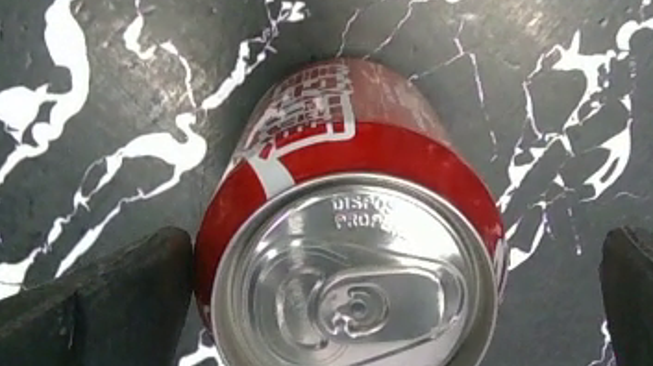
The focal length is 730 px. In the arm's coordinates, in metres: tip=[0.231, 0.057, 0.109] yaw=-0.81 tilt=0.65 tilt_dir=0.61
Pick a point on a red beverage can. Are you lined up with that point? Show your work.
Red beverage can: at (352, 246)
Spot straight below the gripper: (398, 238)
Gap right in the picture ≈ -0.009 m
Gap up in the picture ≈ 0.005 m
Picture right, in the arm's axes = (cos(yaw), sin(yaw)) = (cos(-0.81), sin(-0.81)) = (0.689, -0.724)
Picture up, in the arm's axes = (-sin(yaw), cos(yaw)) = (0.724, 0.689)
Move = gap right × picture right + gap up × picture up = -0.009 × (0.689, -0.724) + 0.005 × (0.724, 0.689) = (-0.003, 0.010) m
Goal = tip + move = (0.231, 0.057) + (-0.003, 0.010) = (0.228, 0.067) m
Distance to move = √((-0.003)² + 0.010²) = 0.010 m
Lined up (within 0.02 m)? 0.010 < 0.02, so yes
